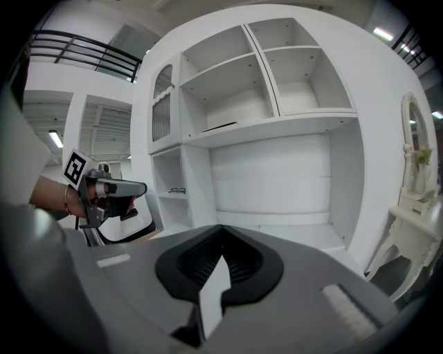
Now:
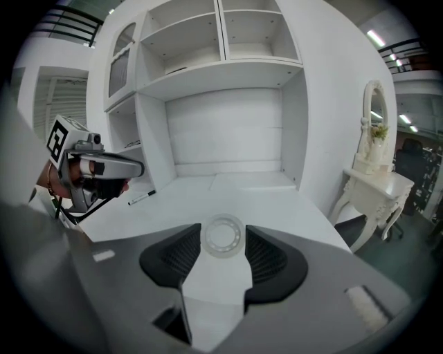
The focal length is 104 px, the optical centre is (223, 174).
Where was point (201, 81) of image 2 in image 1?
[249, 134]
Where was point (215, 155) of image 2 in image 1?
[259, 205]
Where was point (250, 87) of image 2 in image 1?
[297, 134]
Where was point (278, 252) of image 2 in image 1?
on the gripper
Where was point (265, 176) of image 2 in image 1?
[313, 232]
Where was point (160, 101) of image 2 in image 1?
[205, 149]
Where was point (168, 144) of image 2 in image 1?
[211, 191]
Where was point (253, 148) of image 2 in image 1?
[300, 200]
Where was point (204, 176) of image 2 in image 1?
[246, 226]
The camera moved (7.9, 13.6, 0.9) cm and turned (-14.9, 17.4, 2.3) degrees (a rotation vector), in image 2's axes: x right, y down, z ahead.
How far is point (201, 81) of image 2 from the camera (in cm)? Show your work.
Same point in image 1: (249, 134)
Lens distortion: too large to triangulate
Estimated depth ~ 37.6 cm
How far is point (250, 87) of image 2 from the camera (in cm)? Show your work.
Same point in image 1: (297, 134)
Lens distortion: too large to triangulate
Estimated depth ~ 46.2 cm
